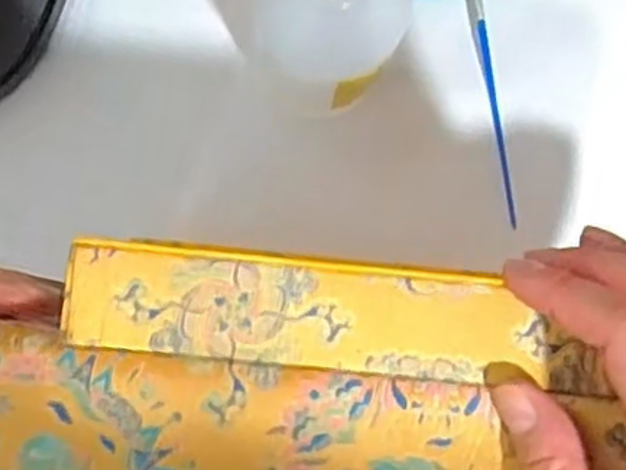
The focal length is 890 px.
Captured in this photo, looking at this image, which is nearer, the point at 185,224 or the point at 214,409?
the point at 214,409

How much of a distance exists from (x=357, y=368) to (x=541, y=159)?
0.300 metres

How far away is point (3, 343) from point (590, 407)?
7.24 inches

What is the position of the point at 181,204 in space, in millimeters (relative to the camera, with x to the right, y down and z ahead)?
(-81, -19, 548)

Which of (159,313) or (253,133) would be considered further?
(253,133)

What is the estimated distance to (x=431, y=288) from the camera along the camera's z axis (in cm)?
28.2

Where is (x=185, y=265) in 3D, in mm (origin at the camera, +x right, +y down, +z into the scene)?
(-40, 10, 279)

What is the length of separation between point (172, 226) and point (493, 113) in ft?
0.678

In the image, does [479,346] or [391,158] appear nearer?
[479,346]

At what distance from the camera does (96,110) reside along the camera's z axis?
0.537 metres

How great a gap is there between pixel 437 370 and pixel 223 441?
2.75 inches

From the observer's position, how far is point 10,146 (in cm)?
52.4

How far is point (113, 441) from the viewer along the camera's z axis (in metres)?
0.272

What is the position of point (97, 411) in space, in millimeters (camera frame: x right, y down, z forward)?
(-66, 54, 270)

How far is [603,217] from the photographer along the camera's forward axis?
53.9 cm

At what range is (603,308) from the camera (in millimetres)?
251

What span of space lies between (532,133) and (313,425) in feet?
1.051

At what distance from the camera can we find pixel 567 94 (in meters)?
0.550

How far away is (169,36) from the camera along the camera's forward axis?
0.538 m

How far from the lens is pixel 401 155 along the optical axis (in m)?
0.550

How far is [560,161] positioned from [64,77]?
30.2cm
